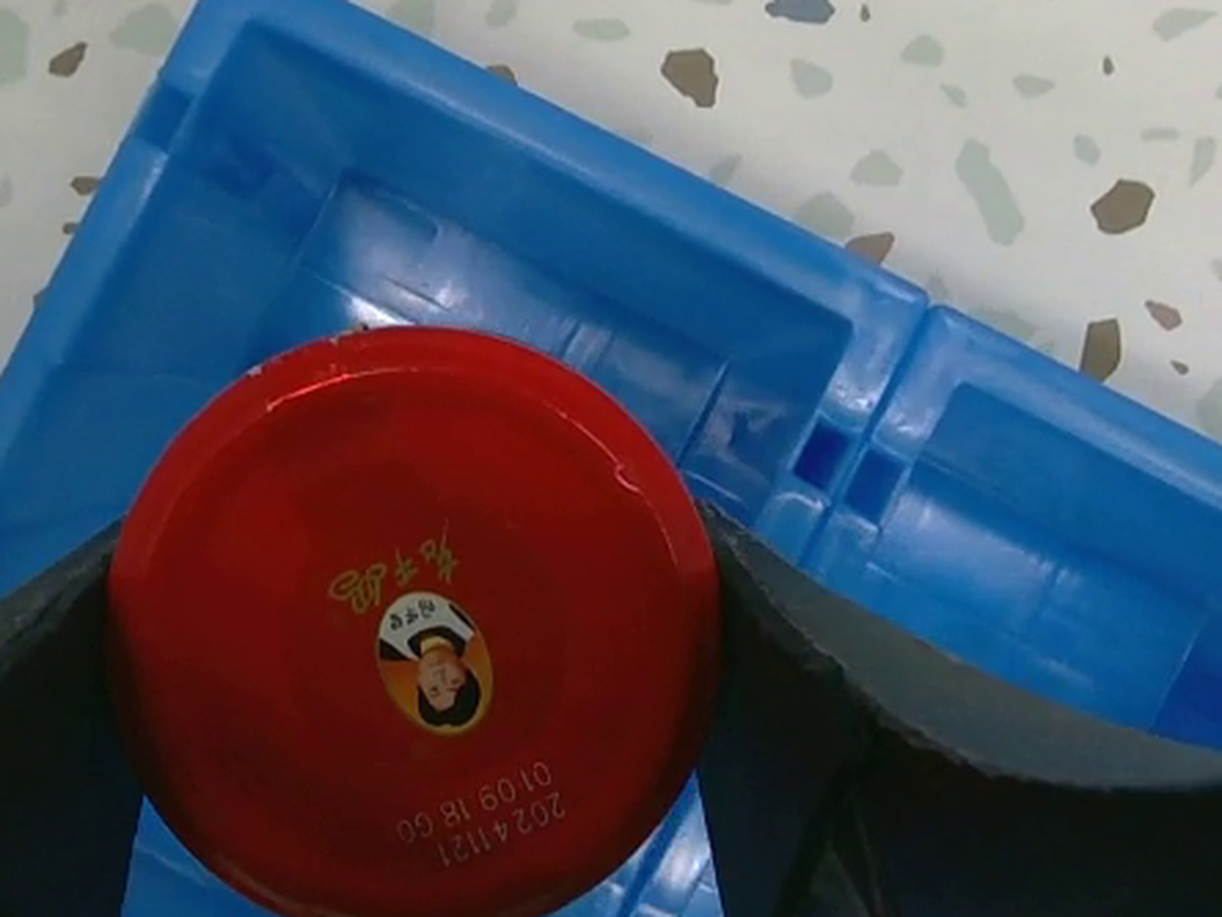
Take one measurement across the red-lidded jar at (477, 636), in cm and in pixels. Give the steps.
Real size ≈ 6.4 cm
Edge pixels: (116, 636), (716, 636)
Size in pixels = 716 − 116 = 600 px
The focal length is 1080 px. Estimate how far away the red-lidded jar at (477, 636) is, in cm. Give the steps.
Distance from the camera = focal length × real size / size in pixels = 1080 × 6.4 / 600 = 11.5 cm
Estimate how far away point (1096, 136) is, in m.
0.312
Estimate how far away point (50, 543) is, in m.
0.236
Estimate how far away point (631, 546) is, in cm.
11.2
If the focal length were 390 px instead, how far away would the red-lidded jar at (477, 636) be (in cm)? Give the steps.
Distance from the camera = focal length × real size / size in pixels = 390 × 6.4 / 600 = 4.2 cm
